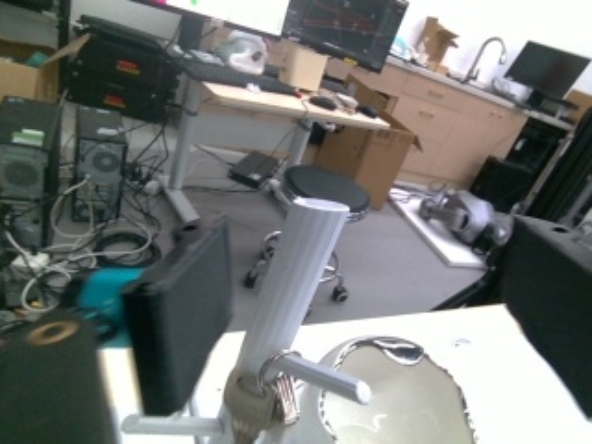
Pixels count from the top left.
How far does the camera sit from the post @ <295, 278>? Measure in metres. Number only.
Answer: 0.148
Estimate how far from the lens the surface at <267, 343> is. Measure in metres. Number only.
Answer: 0.163
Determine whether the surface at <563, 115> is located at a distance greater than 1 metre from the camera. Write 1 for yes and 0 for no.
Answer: 1
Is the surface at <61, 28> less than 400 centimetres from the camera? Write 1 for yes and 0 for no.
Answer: 1
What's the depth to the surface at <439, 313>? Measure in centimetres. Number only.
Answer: 59.7
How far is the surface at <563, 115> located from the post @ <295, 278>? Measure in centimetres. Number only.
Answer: 421.0
